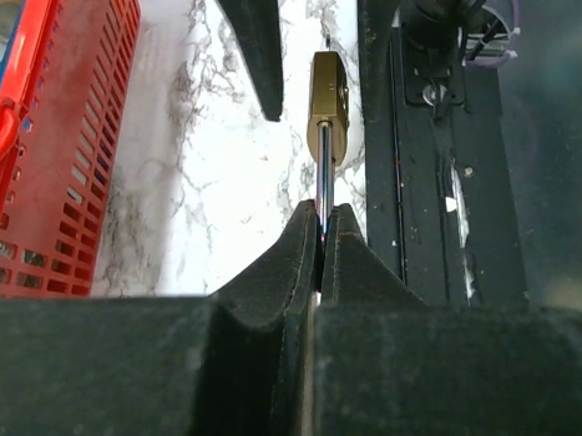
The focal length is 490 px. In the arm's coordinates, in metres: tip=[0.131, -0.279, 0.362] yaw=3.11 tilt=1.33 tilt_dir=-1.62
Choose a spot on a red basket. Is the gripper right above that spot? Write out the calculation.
Red basket: pixel (28, 213)
Where the gripper would land: (327, 215)
Gap right in the image ≈ -0.195 m
Gap up in the image ≈ 0.056 m
Image right, in the arm's axes = (cos(yaw), sin(yaw)) = (cos(3.11), sin(3.11)) = (-1.000, 0.032)
Image up, in the arm's axes = (-sin(yaw), cos(yaw)) = (-0.032, -1.000)
Move = gap right × image right + gap up × image up = -0.195 × (-1.000, 0.032) + 0.056 × (-0.032, -1.000) = (0.193, -0.062) m
Target = tip + move = (0.131, -0.279) + (0.193, -0.062) = (0.324, -0.341) m
Distance to move = √(0.193² + (-0.062)²) = 0.203 m
Lined up (within 0.02 m)? 0.203 ≥ 0.02, so no
